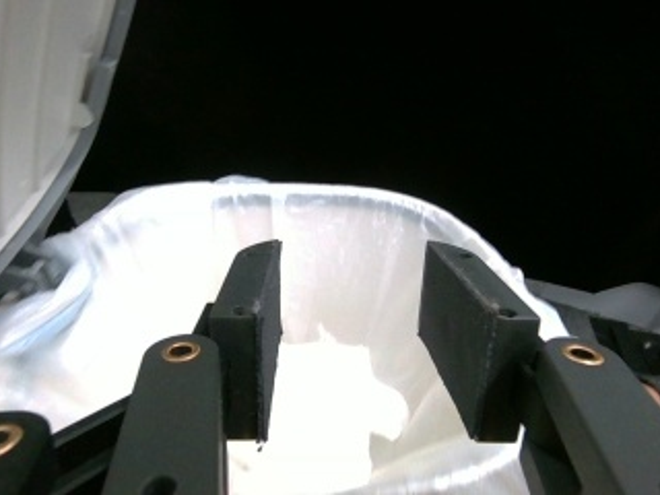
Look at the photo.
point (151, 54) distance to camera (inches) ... 39.2
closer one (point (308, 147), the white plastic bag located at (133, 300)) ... white plastic bag located at (133, 300)
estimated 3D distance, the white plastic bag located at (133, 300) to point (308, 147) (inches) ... 35.9
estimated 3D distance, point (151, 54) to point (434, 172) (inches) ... 28.4
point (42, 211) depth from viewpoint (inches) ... 7.5
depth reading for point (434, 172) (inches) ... 44.0
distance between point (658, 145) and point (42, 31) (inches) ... 50.3
